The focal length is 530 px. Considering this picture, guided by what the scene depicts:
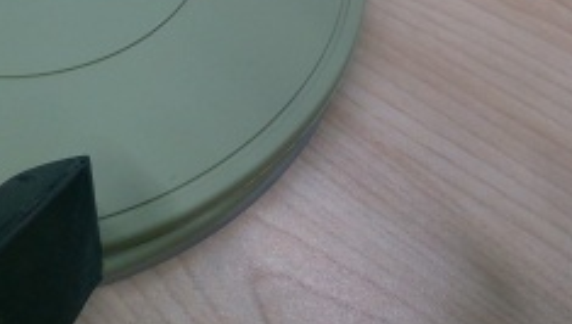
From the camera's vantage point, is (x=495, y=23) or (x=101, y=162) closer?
(x=101, y=162)

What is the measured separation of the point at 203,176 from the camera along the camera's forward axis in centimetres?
10.9

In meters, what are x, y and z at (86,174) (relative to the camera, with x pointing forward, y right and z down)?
(0.081, -0.030, 0.002)

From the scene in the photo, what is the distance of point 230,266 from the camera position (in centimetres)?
11.5

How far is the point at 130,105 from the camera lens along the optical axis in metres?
0.114

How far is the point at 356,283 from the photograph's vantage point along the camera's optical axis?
11.6cm

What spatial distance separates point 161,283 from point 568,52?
0.124 meters

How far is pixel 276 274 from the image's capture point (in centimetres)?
11.5

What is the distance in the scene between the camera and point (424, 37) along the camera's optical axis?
0.144 metres

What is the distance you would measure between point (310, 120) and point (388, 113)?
0.080 feet

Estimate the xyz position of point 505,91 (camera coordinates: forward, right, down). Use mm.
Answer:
(139, 59, -19)

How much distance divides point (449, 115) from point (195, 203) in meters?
0.069

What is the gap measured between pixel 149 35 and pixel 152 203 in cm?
4.1

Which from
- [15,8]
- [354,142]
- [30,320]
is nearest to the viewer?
[30,320]

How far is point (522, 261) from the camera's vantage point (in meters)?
0.120

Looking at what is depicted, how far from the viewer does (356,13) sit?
13.0 cm

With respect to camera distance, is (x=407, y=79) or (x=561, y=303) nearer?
(x=561, y=303)

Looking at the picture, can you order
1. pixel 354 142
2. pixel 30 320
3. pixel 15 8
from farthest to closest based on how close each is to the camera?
pixel 354 142, pixel 15 8, pixel 30 320

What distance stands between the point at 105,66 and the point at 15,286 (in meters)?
0.065

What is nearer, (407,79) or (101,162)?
(101,162)

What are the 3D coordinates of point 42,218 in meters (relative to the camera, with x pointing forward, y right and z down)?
(0.071, -0.032, 0.007)

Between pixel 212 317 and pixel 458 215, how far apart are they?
0.060 metres

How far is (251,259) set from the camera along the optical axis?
116 mm
